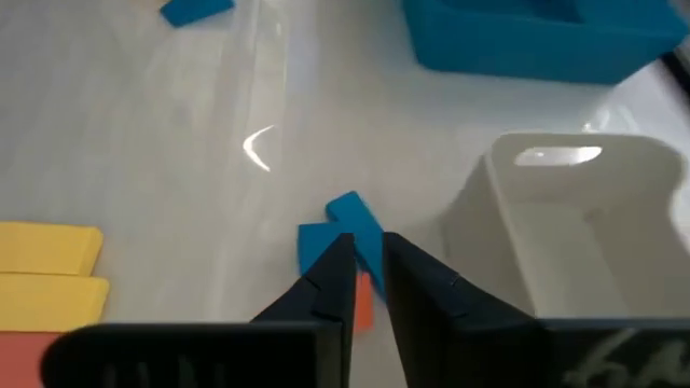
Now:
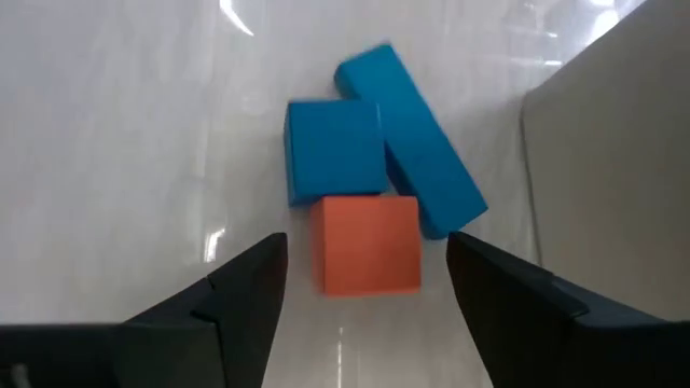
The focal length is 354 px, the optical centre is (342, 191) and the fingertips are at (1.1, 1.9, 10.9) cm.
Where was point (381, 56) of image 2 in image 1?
[350, 198]
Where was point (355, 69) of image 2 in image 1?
[335, 206]
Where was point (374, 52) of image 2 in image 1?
[346, 196]
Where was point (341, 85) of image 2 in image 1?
[328, 214]
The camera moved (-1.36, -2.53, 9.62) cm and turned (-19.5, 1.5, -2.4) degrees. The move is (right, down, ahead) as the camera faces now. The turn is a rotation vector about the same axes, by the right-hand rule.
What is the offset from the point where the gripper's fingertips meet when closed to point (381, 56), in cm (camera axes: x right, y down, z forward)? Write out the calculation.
Same point in image 1: (350, 198)
Lens distortion: small
Without the rotation = (350, 198) rotated by (19.5, -1.5, 2.4) degrees = (343, 74)
Disparity in x = 343 - 381 = -38 px
Pixels from centre = 343 - 342 = 1 px
Depth = (focal length * move right - pixels from centre * move ahead) / disparity = (354 * (-1.36) - 1 * 9.62) / (-38) = (-481.44 - 9.62) / (-38) = -491.06 / (-38) = 12.9 cm
Right of the camera = (x - centre x) * depth / focal length = (381 - 342) * 12.9 / 354 = 1.4 cm
Down from the camera = (y - centre y) * depth / focal length = (56 - 191) * 12.9 / 354 = -4.9 cm
From the fingertips = (right, down, depth) - fingertips = (1.4, -4.9, 12.9) - (1.1, 1.9, 10.9) = (0.3, -6.8, 2.0) cm
Is that point where the fingertips would close? no
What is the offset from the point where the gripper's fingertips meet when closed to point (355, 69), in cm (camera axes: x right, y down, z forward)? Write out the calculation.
Same point in image 1: (335, 206)
Lens distortion: small
Without the rotation = (335, 206) rotated by (19.5, -1.5, 2.4) degrees = (327, 82)
Disparity in x = 327 - 355 = -28 px
Pixels from centre = 327 - 342 = -15 px
Depth = (focal length * move right - pixels from centre * move ahead) / disparity = (354 * (-1.36) - (-15) * 9.62) / (-28) = (-481.44 - (-144.3)) / (-28) = -337.14 / (-28) = 12.0 cm
Right of the camera = (x - centre x) * depth / focal length = (355 - 342) * 12.0 / 354 = 0.4 cm
Down from the camera = (y - centre y) * depth / focal length = (69 - 191) * 12.0 / 354 = -4.1 cm
From the fingertips = (right, down, depth) - fingertips = (0.4, -4.1, 12.0) - (1.1, 1.9, 10.9) = (-0.7, -6.0, 1.1) cm
Is that point where the fingertips would close? no
